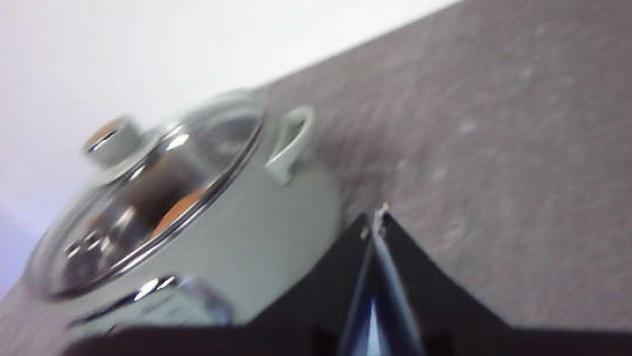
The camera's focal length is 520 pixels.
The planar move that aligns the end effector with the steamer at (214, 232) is 4.4 inches to the left and 5.1 inches down.
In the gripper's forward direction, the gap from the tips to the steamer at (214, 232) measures 7.8 inches.
